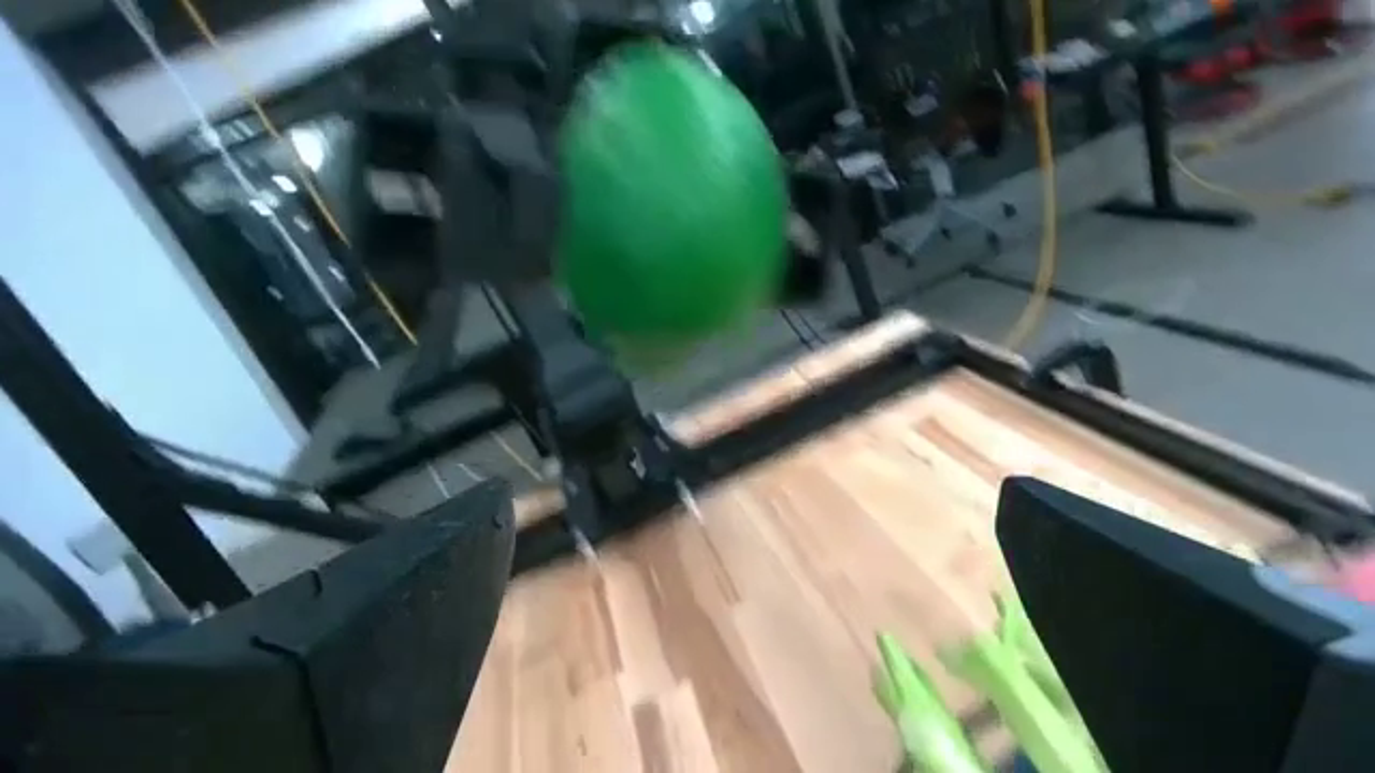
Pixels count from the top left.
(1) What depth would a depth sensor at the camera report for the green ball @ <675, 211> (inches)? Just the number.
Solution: 6.8
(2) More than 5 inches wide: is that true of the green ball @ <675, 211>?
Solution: no
